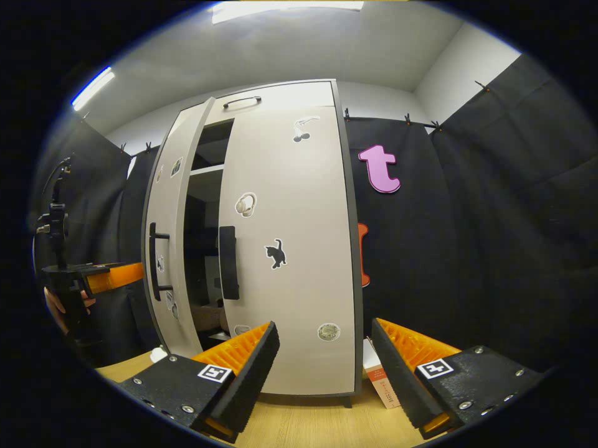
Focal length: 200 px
Now determine: the point at [334, 220] or the point at [481, 154], which is farther from the camera?
The point at [481, 154]

Which is closer: the point at [470, 337], the point at [341, 228]?
The point at [341, 228]

What's the distance to the point at [356, 80] from the camera position? Answer in centimeters.
About 152.5 centimetres

What's the z-distance of the point at [382, 284] from the camera? Answer in centimeters.
About 72.1 centimetres

Distance of the point at [227, 251] from the lens? Answer in centimeters.
About 33.7 centimetres

Q: distance between the point at [341, 228] and the point at [334, 220]? Answer in centimeters.
About 2.1 centimetres

